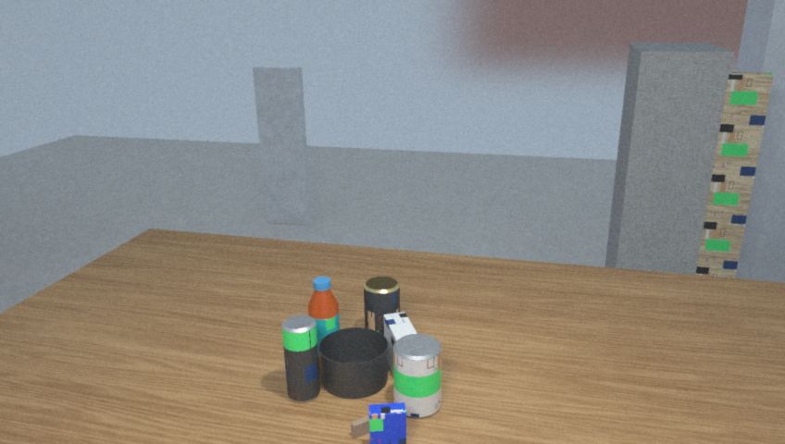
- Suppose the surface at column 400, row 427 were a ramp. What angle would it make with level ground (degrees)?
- Roughly 90 degrees
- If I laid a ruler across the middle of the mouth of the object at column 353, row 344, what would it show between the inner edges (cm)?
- Roughly 11 centimetres
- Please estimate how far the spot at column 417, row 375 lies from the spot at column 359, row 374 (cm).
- Roughly 11 centimetres
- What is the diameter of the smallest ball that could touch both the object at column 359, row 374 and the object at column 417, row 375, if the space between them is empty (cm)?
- Roughly 3 centimetres
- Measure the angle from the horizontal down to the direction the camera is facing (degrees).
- Roughly 20 degrees
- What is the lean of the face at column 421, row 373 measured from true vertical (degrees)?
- Roughly 0 degrees
